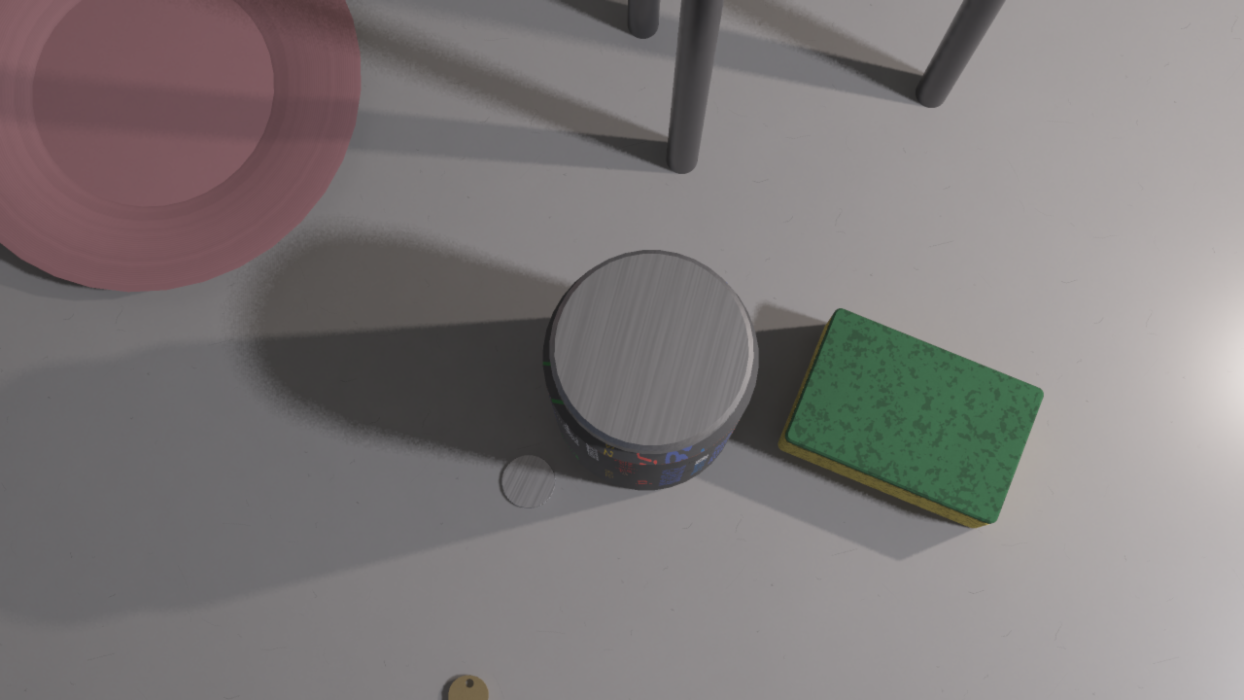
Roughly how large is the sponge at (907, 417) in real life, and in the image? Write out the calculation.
Physical span ~ 10.1 cm
Edges: (805, 377), (1018, 462)
Span in the image = sqrt((1018 - 805)**2 + (462 - 377)**2) = 229 px
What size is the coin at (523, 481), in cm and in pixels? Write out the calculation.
Physical span ~ 2.4 cm
Edges: (501, 481), (554, 481)
Span in the image = 554 - 501 = 53 px
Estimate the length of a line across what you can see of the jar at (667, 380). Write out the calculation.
Physical span ~ 8.4 cm
Edges: (552, 314), (738, 420)
Span in the image = sqrt((738 - 552)**2 + (420 - 314)**2) = 214 px
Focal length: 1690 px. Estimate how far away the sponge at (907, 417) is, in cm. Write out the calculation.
Depth = focal length * physical span / span in the image = 1690 * 10.1 / 229 = 74.5 cm
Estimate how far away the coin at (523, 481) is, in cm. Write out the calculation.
Depth = focal length * physical span / span in the image = 1690 * 2.4 / 53 = 76.5 cm
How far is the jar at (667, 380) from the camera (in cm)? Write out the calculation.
Depth = focal length * physical span / span in the image = 1690 * 8.4 / 214 = 66.3 cm
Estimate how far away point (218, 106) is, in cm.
81.1
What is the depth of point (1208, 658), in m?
0.772
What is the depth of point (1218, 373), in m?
0.794
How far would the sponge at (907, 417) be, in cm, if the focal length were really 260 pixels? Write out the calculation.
Depth = focal length * physical span / span in the image = 260 * 10.1 / 229 = 11.5 cm
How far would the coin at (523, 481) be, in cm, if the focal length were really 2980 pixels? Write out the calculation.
Depth = focal length * physical span / span in the image = 2980 * 2.4 / 53 = 134.9 cm
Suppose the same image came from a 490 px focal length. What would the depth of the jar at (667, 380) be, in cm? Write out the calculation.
Depth = focal length * physical span / span in the image = 490 * 8.4 / 214 = 19.2 cm
